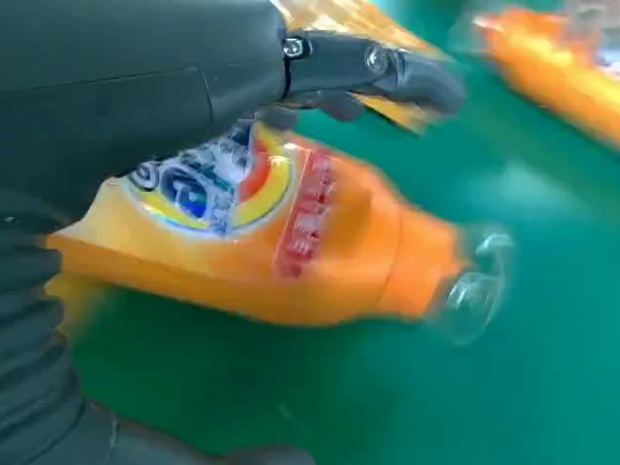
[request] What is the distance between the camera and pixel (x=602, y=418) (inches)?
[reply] Seen from the camera, pixel (x=602, y=418) lies at a depth of 8.6 inches.
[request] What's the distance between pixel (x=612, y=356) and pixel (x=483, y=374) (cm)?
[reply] The Euclidean distance from pixel (x=612, y=356) to pixel (x=483, y=374) measures 9.1 centimeters.
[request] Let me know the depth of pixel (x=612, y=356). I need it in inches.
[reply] The estimated depth of pixel (x=612, y=356) from the camera is 9.4 inches.
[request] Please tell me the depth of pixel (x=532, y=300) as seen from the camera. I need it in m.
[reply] Along the camera's viewing axis, pixel (x=532, y=300) is 0.252 meters out.
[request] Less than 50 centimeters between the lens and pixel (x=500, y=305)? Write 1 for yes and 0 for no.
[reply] 1
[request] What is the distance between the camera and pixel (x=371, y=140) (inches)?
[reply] Pixel (x=371, y=140) appears at a camera distance of 11.6 inches.
